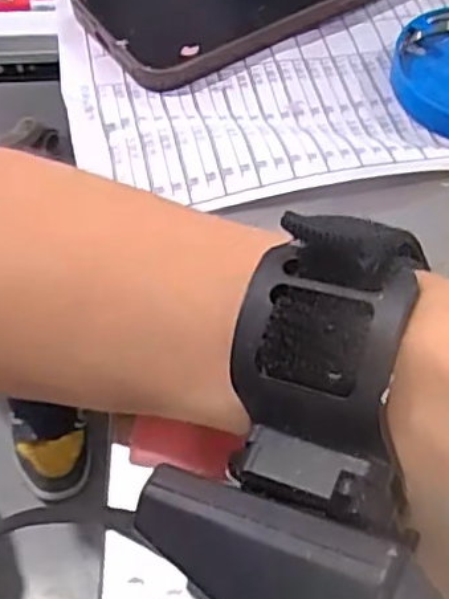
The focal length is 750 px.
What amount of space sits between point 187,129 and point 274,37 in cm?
7.2

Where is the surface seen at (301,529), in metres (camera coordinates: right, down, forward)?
(0.016, 0.047, 0.155)

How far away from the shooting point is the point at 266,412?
0.543 feet

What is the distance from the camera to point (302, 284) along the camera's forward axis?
155 millimetres

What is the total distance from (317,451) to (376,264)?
0.04 m

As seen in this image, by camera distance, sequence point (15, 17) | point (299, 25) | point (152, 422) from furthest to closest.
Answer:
point (15, 17) > point (299, 25) > point (152, 422)

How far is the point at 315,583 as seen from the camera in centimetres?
14.8

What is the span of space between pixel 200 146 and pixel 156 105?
3.7 cm

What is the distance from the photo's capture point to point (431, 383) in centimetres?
14.2

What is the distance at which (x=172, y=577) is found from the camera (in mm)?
200

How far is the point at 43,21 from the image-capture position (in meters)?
0.57

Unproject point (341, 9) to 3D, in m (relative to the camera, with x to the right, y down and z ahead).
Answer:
(0.054, -0.133, 0.337)

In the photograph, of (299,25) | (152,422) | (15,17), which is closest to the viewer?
(152,422)

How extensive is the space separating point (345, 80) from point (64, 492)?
2.791 ft

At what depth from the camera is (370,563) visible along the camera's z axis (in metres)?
0.14

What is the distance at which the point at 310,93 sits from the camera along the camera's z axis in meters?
0.31

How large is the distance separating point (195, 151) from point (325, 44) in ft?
0.32

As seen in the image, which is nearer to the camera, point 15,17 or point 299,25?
point 299,25

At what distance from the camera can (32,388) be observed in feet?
0.73

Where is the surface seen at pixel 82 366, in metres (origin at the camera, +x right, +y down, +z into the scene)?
(-0.036, 0.017, 0.202)

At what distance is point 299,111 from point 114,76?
82 mm
